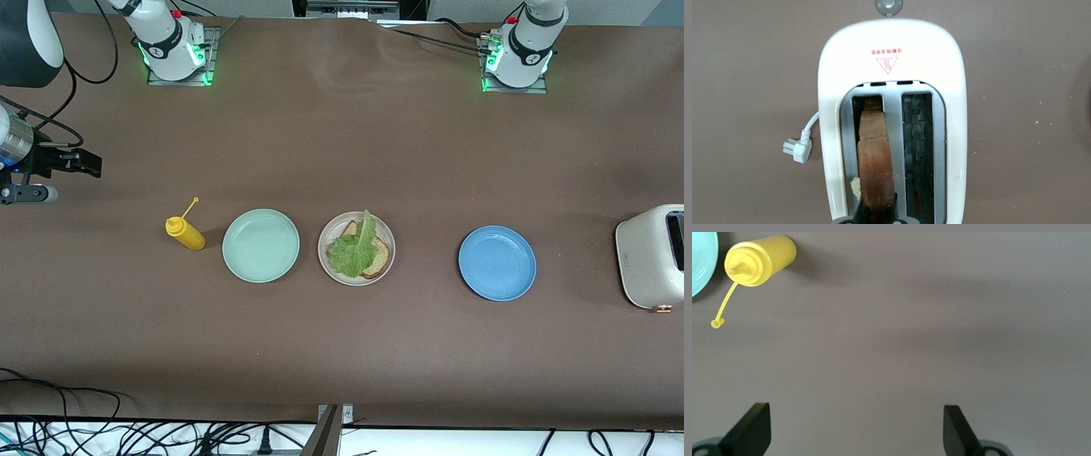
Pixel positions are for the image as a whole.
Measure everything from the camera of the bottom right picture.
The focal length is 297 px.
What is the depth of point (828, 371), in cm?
50.5
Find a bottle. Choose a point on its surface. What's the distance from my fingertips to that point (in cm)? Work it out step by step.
Where the fingertips would meet: at (859, 411), depth ≈ 16.4 cm
Bottle: at (761, 260), depth ≈ 30.5 cm
Ahead = object depth − fingertip depth = 30.5 − 16.4 = 14.1 cm
Right of the fingertips ≈ -11.1 cm
Down from the fingertips ≈ -10.5 cm
Straight-line distance = √(ahead² + right² + down²) = √(14.1² + (-11.1)² + (-10.5)²) = 20.8 cm
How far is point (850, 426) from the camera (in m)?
0.54
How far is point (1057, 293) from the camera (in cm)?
48.3
